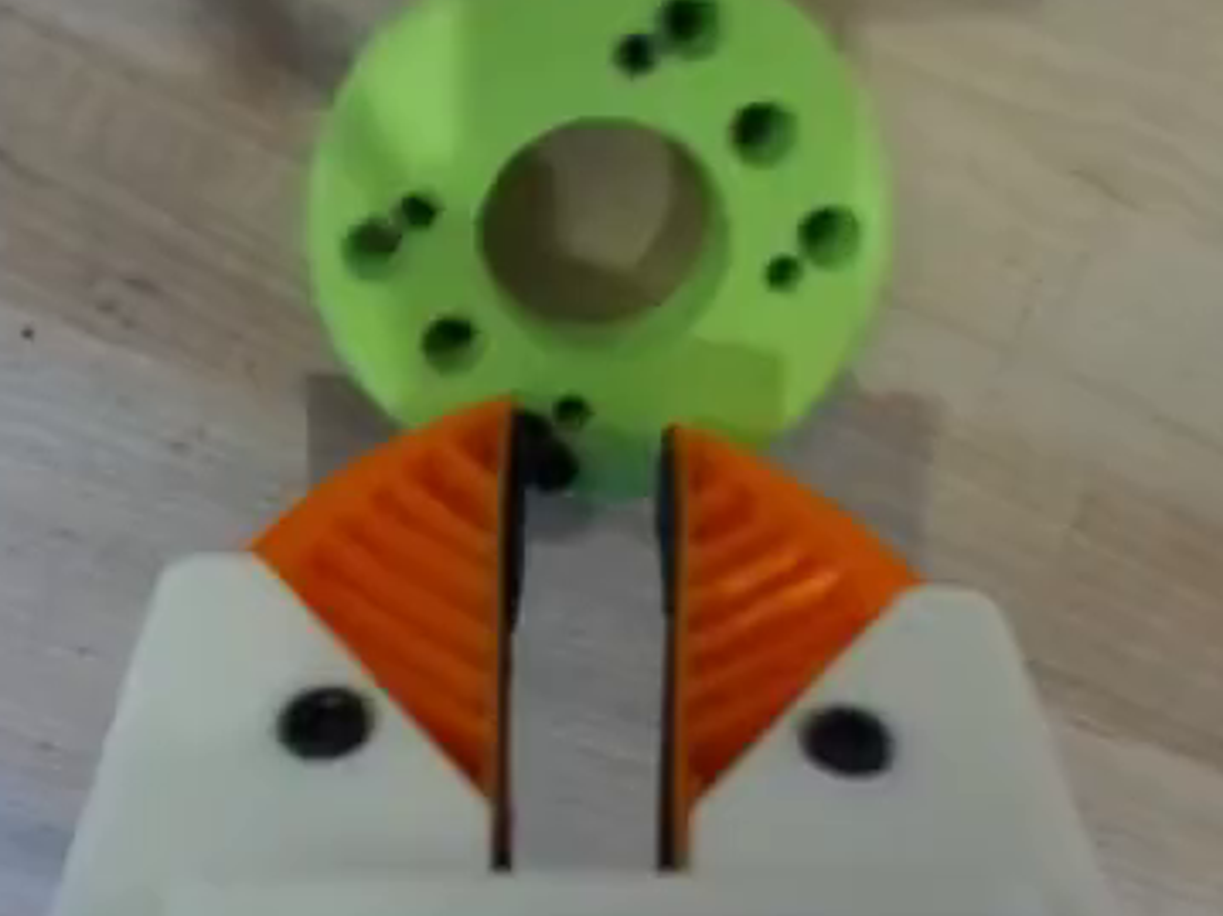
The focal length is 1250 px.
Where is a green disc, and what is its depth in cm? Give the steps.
Location: (594, 25)
Edge pixels: (337, 103), (871, 308)
Span in the image = sqrt((871 - 337)**2 + (308 - 103)**2) = 572 px
Physical span ~ 8.9 cm
Distance = focal length * physical span / span in the image = 1250 * 8.9 / 572 = 19.4 cm
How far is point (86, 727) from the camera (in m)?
0.230
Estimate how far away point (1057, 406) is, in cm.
22.7
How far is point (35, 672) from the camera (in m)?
0.226
